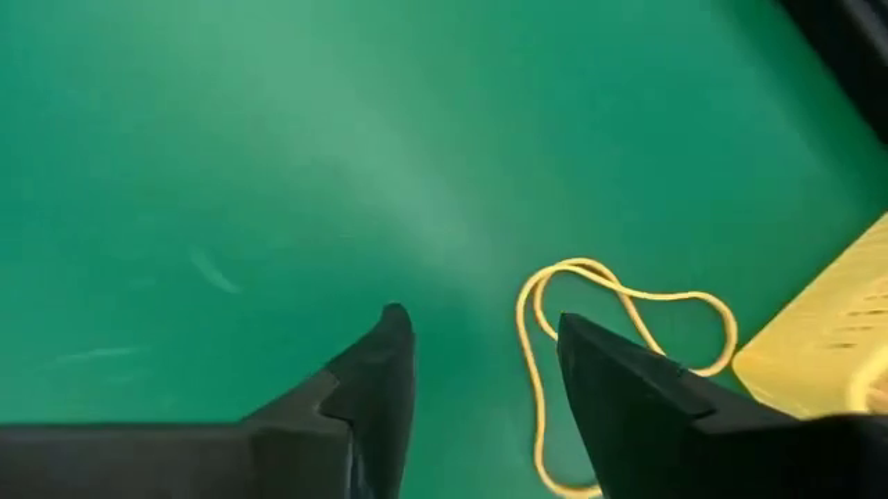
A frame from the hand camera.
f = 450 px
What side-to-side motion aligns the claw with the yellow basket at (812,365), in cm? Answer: My estimate is 9.1 cm to the right.
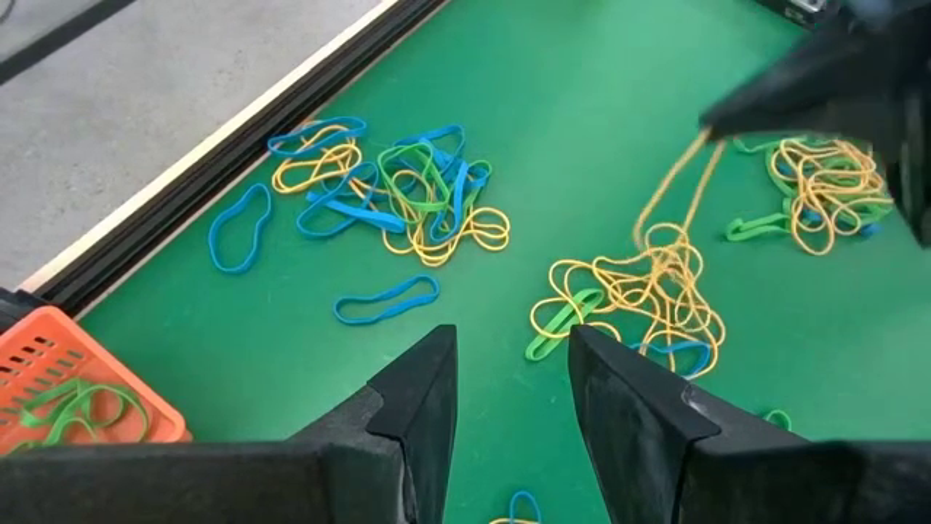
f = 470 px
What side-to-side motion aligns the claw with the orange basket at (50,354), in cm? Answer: My estimate is 25.9 cm to the left.
